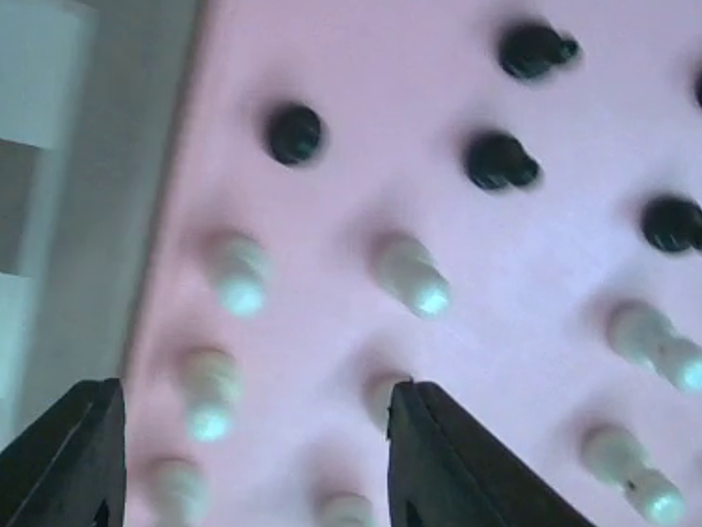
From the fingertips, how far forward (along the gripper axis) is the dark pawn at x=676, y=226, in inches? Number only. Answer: 3.7
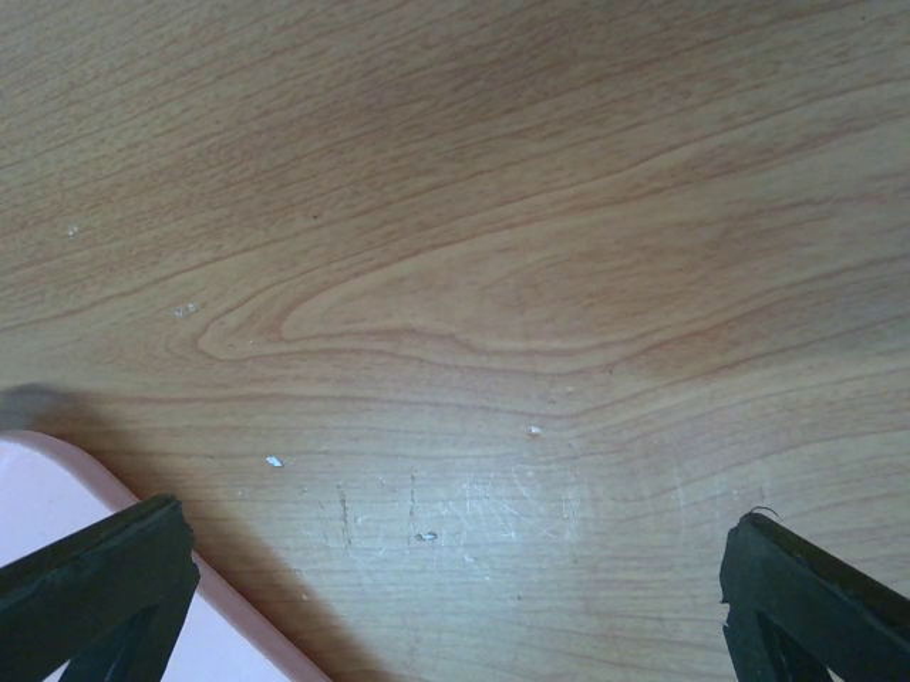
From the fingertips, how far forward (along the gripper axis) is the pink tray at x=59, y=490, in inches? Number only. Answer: 2.4
